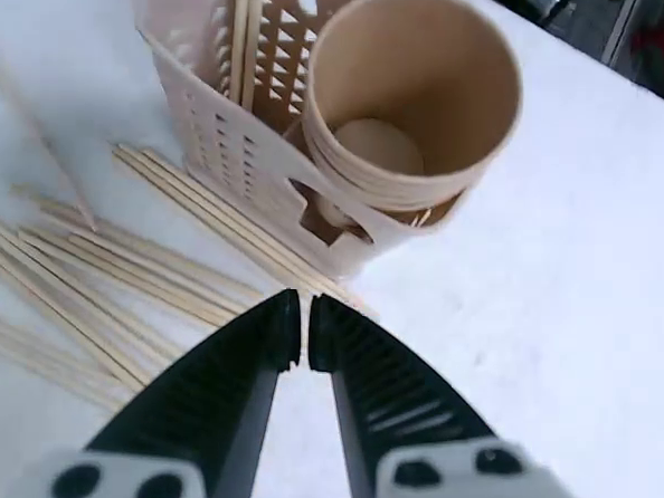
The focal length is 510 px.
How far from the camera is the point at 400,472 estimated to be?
78 mm

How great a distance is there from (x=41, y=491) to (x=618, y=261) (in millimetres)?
403

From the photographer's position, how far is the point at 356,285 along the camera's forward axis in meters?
0.35

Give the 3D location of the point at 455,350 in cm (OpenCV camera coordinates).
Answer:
(8.4, 6.9, 35.0)

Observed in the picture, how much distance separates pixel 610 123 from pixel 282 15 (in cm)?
29.1

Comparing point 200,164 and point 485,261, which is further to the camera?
point 485,261

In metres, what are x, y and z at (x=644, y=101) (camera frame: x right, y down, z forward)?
(0.252, -0.120, 0.415)

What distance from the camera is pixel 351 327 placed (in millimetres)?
123

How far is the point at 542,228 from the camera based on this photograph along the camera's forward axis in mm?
378

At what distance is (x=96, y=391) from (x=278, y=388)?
0.11 m

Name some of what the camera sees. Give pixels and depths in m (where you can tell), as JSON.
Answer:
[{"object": "basket", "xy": [210, 144]}, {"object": "bare white table", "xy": [550, 312], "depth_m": 0.367}]

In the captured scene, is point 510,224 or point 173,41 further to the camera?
point 510,224

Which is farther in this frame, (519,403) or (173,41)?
(519,403)

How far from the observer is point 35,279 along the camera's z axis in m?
0.31

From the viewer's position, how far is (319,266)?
0.34m

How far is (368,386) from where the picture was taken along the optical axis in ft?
0.33

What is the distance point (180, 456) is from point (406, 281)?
0.28 m

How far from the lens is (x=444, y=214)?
20.2 centimetres
